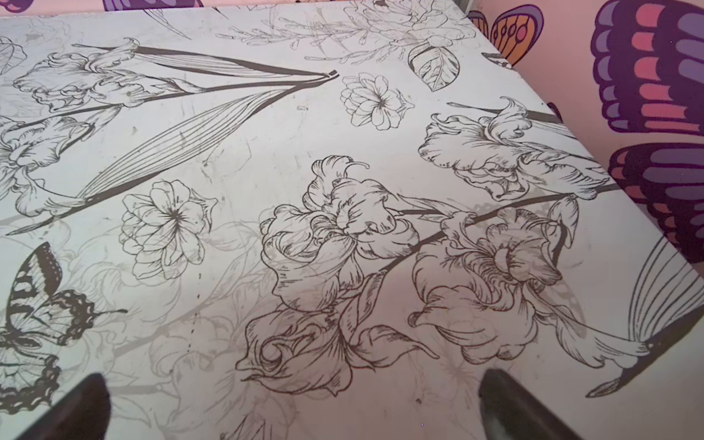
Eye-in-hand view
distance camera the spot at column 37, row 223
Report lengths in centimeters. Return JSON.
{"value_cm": 19.2}
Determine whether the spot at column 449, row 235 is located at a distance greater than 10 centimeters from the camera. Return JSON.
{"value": true}
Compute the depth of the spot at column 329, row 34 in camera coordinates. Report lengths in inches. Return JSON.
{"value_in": 13.7}
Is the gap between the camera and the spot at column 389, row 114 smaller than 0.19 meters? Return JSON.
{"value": false}
